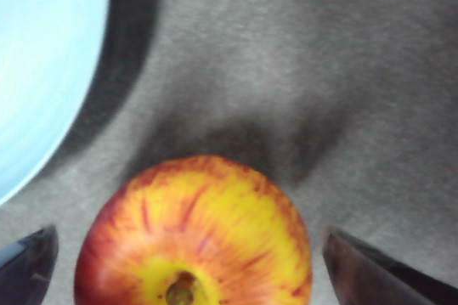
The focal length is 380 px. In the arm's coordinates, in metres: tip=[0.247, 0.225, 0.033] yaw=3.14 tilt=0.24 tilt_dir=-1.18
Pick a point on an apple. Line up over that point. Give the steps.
Apple: at (195, 256)
Going straight down, the gripper lands at: (192, 235)
Error right in the picture ≈ 0.004 m
Error up in the picture ≈ 0.007 m, after correcting for the viewing angle (in raw pixels, the point is below the landing spot)
Picture right, in the arm's axes = (cos(yaw), sin(yaw)) = (cos(3.14), sin(3.14)) = (-1.000, 0.002)
Picture up, in the arm's axes = (-sin(yaw), cos(yaw)) = (-0.002, -1.000)
Move = error right × picture right + error up × picture up = 0.004 × (-1.000, 0.002) + 0.007 × (-0.002, -1.000) = (-0.004, -0.007) m
Goal = tip + move = (0.247, 0.225) + (-0.004, -0.007) = (0.243, 0.218) m
Length of the move = √((-0.004)² + (-0.007)²) = 0.008 m
Lined up before the move (within 0.02 m)? 0.008 < 0.02, so yes
